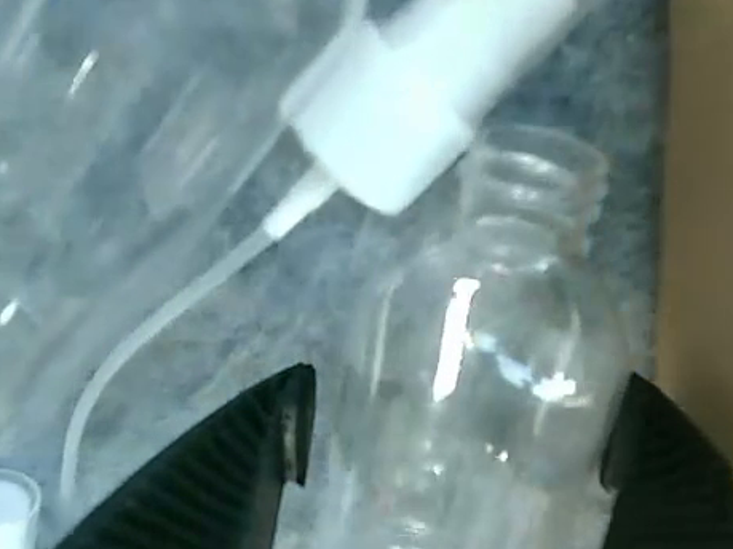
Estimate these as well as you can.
Query: I'd like the distance from the camera to the uncapped bottle at pixel (x=491, y=334). Roughly is fine.
Result: about 13 cm
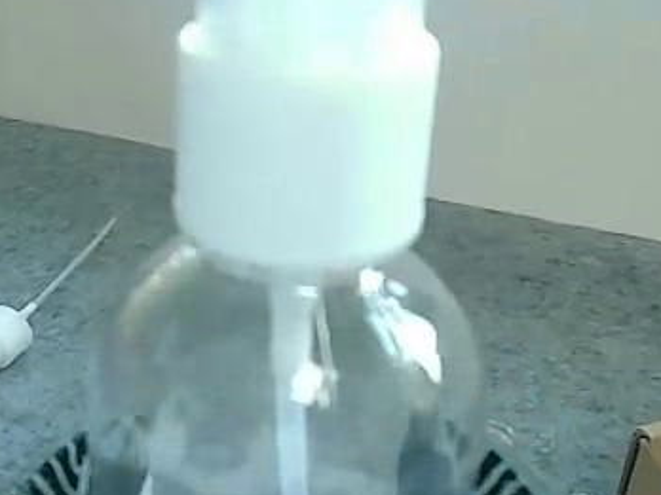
Query: I'd like the distance from the camera to the capped bottle at pixel (x=274, y=416). Roughly is fine.
Result: about 12 cm
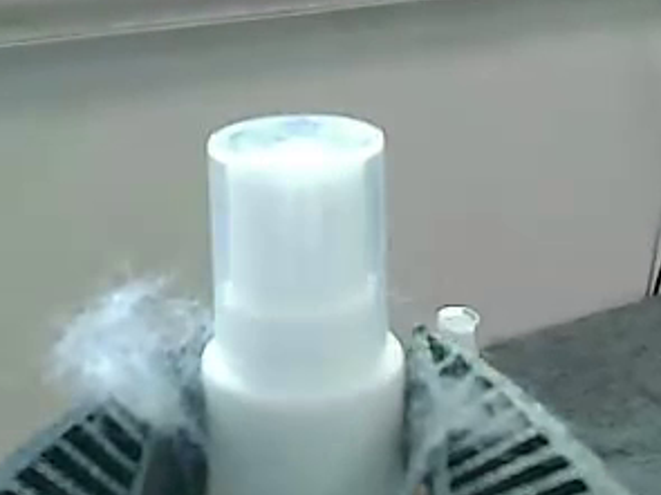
Query: I'd like the distance from the camera to the spot at (x=332, y=332). Roughly is fine.
Result: about 11 cm
